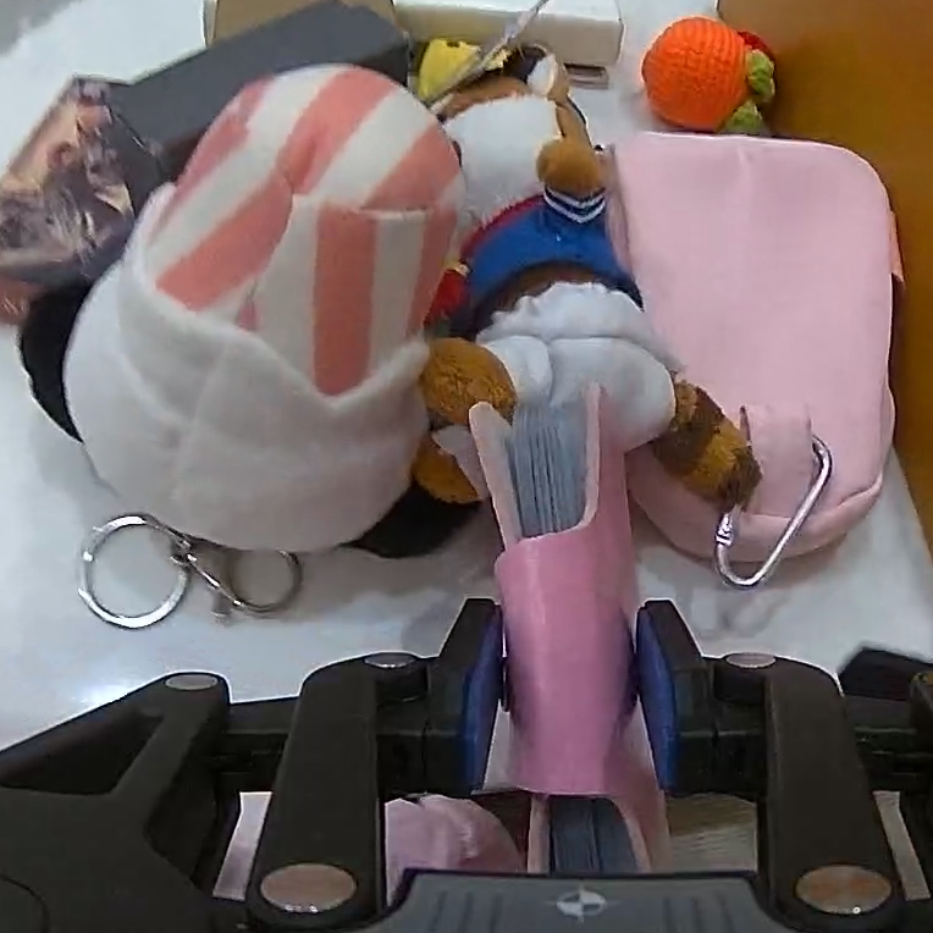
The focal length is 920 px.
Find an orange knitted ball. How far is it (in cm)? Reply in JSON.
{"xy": [695, 65], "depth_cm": 30.1}
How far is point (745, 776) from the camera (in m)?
0.093
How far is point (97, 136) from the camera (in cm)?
23.9
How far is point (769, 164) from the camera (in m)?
0.249
